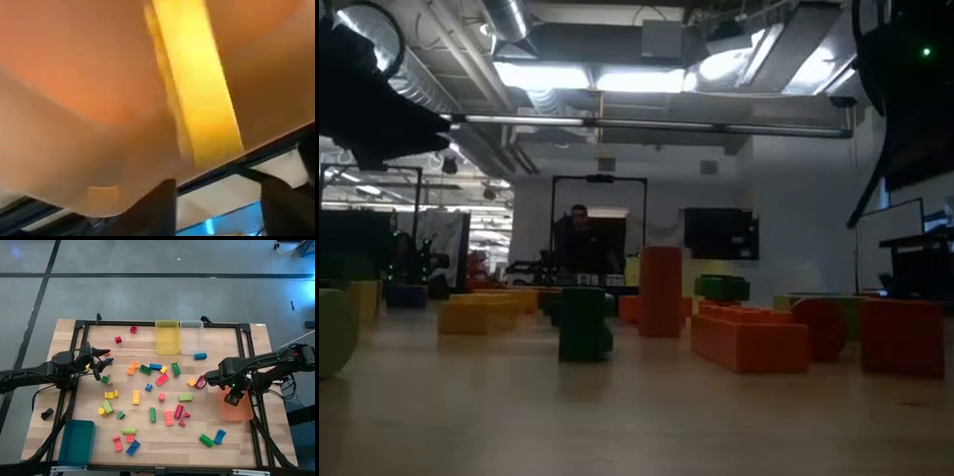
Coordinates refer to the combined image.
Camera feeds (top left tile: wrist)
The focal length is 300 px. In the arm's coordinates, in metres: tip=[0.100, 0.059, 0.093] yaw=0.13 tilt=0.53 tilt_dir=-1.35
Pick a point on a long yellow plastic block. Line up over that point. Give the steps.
Long yellow plastic block: pixel (195, 81)
Spot straight below the gripper: (204, 38)
Offset right in the image ≈ -0.009 m
Offset up in the image ≈ 0.029 m, after correcting for the viewing angle (in raw pixels, the point is below the landing spot)
Image right, in the arm's axes = (cos(yaw), sin(yaw)) = (cos(0.13), sin(0.13)) = (0.992, 0.130)
Image up, in the arm's axes = (-sin(yaw), cos(yaw)) = (-0.130, 0.992)
Move = offset right × image right + offset up × image up = -0.009 × (0.992, 0.130) + 0.029 × (-0.130, 0.992) = (-0.013, 0.028) m
Target = tip + move = (0.100, 0.059) + (-0.013, 0.028) = (0.087, 0.087) m
Distance to move = √((-0.013)² + 0.028²) = 0.031 m
Already lined up (within 0.02 m)? 0.031 ≥ 0.02, so no
